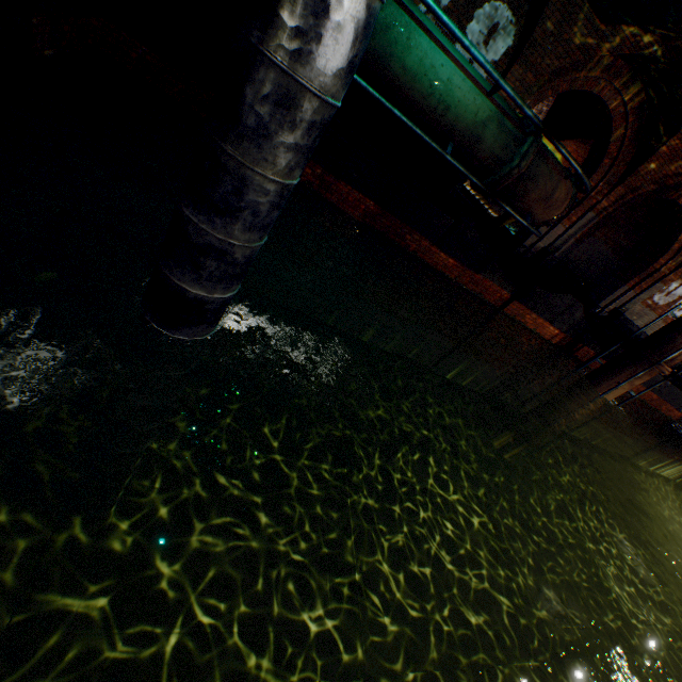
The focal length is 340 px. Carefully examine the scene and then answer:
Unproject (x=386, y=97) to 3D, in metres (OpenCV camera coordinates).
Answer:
(0.66, -3.55, 4.97)

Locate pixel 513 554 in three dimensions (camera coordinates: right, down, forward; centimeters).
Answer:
(485, 602, 961)

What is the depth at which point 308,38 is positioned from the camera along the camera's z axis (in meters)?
1.61

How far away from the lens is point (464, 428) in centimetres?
1201

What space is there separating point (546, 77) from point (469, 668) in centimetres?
1288

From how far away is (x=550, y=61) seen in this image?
766 centimetres

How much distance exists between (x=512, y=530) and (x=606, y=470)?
33.4 feet

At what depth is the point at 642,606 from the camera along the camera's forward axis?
1178 centimetres

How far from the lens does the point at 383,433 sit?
973cm

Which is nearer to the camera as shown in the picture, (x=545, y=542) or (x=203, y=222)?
(x=203, y=222)

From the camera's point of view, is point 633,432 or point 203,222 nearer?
point 203,222

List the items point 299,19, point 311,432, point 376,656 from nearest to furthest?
1. point 299,19
2. point 376,656
3. point 311,432

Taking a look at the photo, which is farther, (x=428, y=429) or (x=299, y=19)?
(x=428, y=429)

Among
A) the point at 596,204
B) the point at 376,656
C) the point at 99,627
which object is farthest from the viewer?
the point at 596,204

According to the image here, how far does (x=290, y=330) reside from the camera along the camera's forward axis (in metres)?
9.41

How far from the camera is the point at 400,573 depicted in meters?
7.30

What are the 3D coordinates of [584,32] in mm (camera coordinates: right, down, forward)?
(5035, -6379, 7051)

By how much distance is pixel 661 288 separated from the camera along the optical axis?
1291 cm

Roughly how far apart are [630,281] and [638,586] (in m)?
11.3

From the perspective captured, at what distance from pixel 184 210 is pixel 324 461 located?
6.84 m

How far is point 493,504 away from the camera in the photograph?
35.0 ft

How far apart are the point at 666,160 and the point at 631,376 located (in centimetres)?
586

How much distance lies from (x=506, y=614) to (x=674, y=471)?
19.8 metres
